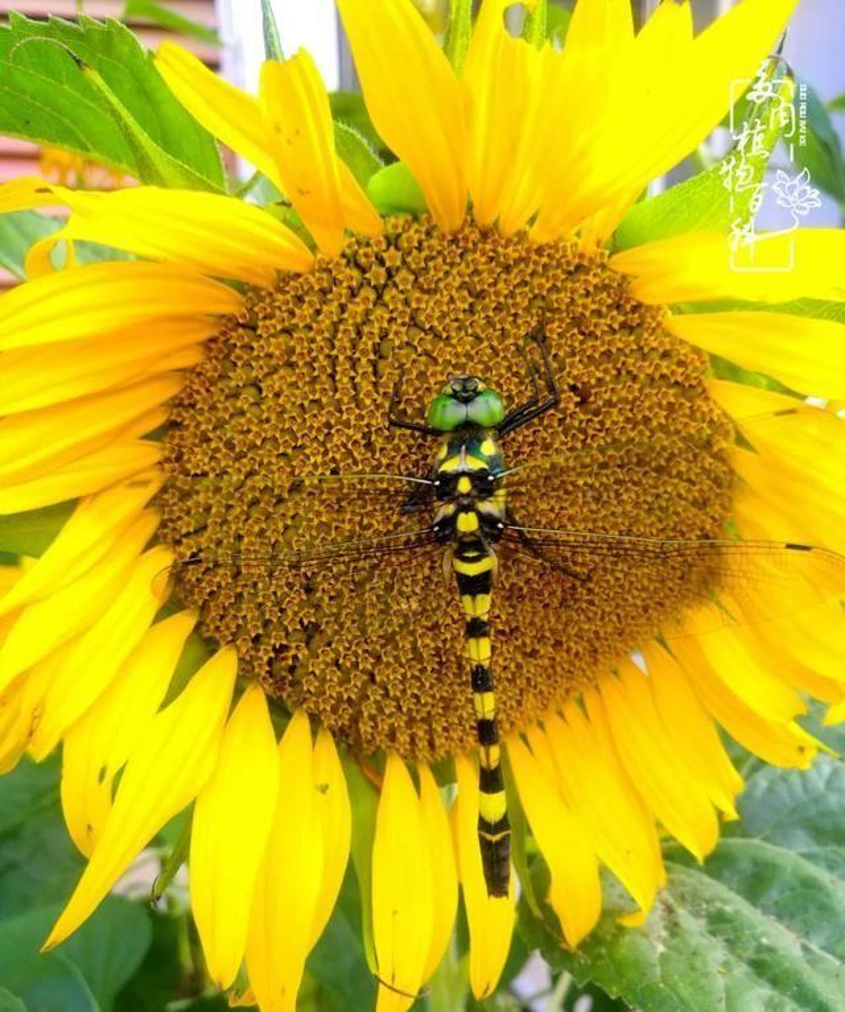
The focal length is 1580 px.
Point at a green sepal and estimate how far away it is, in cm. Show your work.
Pixel: (362, 846)
Edges: (349, 756), (372, 973)
Size in the image = sqrt((372 - 349)^2 + (973 - 756)^2) = 218 px
Physical size: about 3.3 cm
Distance = focal length * physical size / size in the image = 1580 * 3.3 / 218 = 23.9 cm
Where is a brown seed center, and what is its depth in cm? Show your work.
Pixel: (338, 425)
Edges: (180, 568), (707, 393)
Size in the image = sqrt((707 - 180)^2 + (568 - 393)^2) = 555 px
Physical size: about 8.0 cm
Distance = focal length * physical size / size in the image = 1580 * 8.0 / 555 = 22.8 cm
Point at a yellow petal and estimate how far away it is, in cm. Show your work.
Pixel: (156, 783)
Edges: (50, 946), (235, 656)
Size in the image = sqrt((235 - 50)^2 + (946 - 656)^2) = 344 px
Physical size: about 4.8 cm
Distance = focal length * physical size / size in the image = 1580 * 4.8 / 344 = 22.0 cm
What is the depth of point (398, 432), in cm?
22.4
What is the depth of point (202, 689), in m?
0.232
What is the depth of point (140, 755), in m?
0.222
